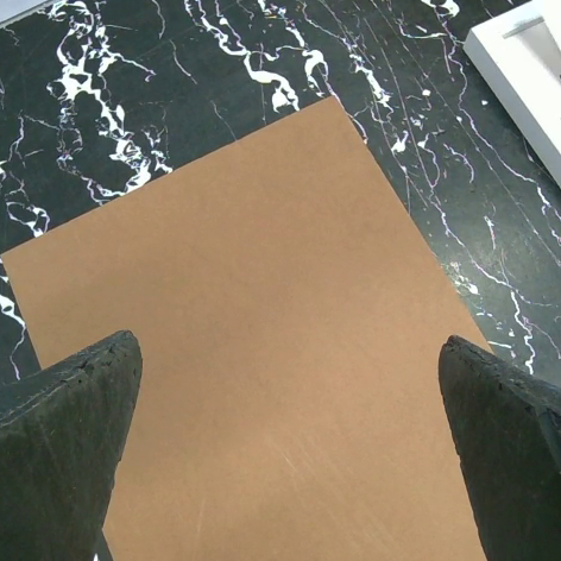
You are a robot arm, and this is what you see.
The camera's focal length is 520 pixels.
is the brown board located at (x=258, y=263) on the gripper's right side
A) Yes
B) No

B

How much distance separates the camera from the brown board?
A) 39.9 centimeters
B) 18.2 centimeters

A

